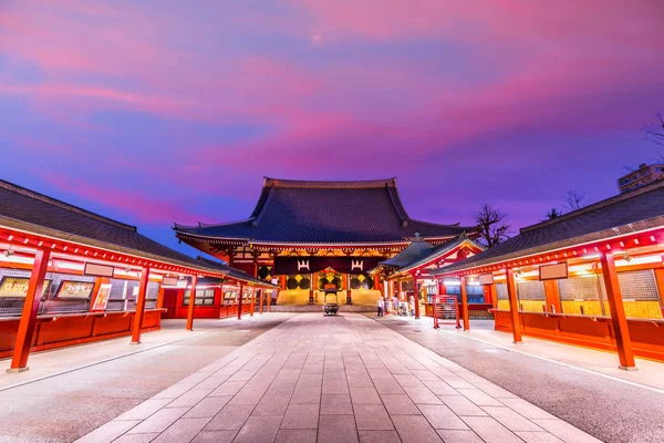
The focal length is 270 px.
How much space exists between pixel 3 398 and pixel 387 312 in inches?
850

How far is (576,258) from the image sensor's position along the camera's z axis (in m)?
8.08

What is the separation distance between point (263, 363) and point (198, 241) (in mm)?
21728

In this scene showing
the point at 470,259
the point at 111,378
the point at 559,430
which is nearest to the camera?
the point at 559,430

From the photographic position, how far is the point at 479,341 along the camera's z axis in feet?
31.0

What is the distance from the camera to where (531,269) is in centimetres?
1036

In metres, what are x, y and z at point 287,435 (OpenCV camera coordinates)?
(-0.50, 2.40, 3.07)

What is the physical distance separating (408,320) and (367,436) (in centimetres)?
1553

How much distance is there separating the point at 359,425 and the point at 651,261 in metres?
8.59

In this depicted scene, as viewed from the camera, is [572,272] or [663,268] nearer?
[663,268]

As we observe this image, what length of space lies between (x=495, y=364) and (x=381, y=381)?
3.06m

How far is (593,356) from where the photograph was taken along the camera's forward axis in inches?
277

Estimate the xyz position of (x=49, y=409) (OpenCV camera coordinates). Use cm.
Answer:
(-393, 260, 381)

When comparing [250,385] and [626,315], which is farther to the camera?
[626,315]

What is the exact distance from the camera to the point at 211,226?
27281 mm

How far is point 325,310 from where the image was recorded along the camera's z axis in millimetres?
21875

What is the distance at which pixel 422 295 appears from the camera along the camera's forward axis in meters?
21.0

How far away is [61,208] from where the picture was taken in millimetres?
9266

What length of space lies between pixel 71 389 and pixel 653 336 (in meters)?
12.1

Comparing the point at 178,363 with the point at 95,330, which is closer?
the point at 178,363

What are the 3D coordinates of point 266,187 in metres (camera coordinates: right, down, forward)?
(-8.77, -4.50, 36.53)

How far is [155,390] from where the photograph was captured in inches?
181

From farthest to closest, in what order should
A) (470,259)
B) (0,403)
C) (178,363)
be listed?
(470,259)
(178,363)
(0,403)
